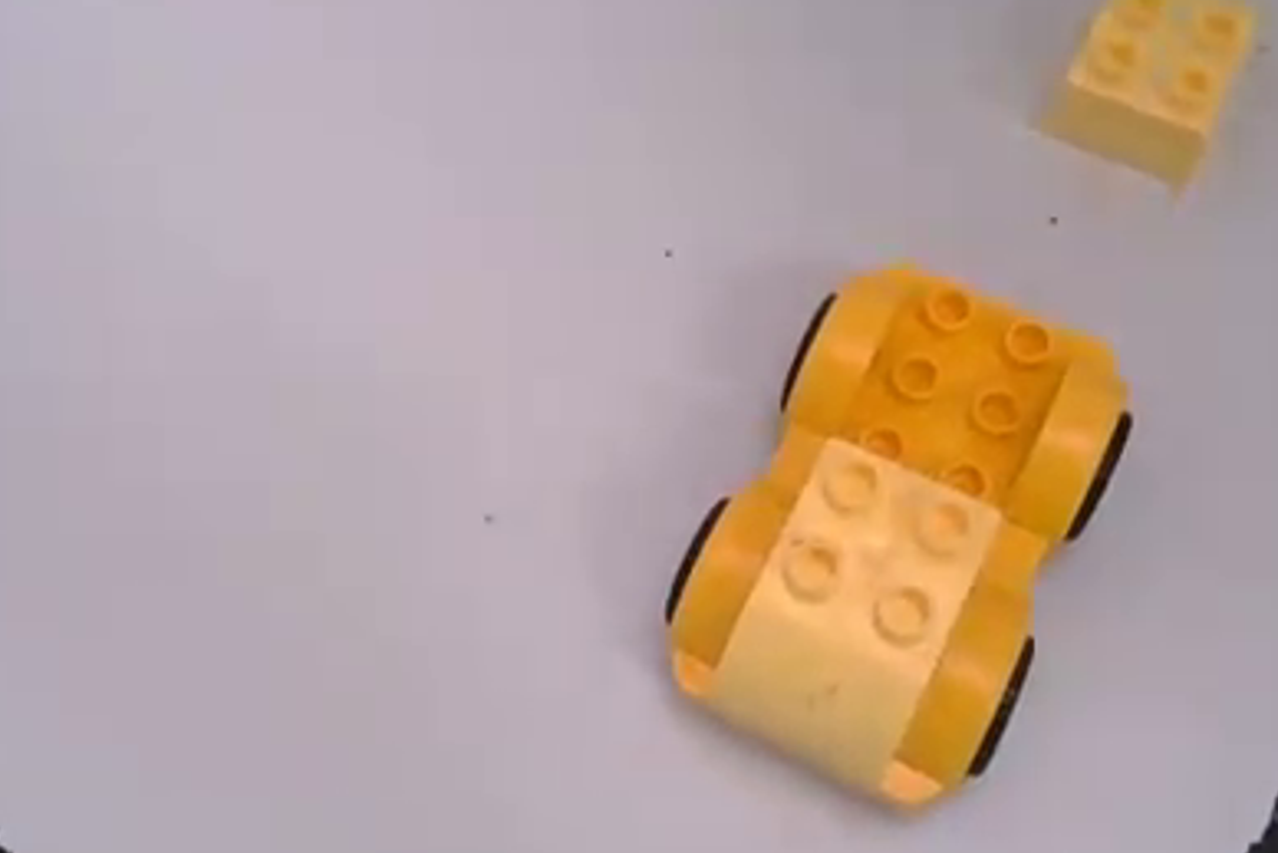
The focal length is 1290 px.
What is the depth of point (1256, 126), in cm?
28.7
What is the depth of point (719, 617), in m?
0.220
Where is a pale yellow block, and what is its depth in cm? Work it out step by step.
Pixel: (1147, 87)
Edge pixels: (1086, 40), (1224, 102)
Apparent size = √((1224 − 1086)² + (102 − 40)²) = 151 px
True size ≈ 3.1 cm
Depth = focal length × true size ÷ apparent size = 1290 × 3.1 ÷ 151 = 26.5 cm
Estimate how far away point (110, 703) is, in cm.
25.3
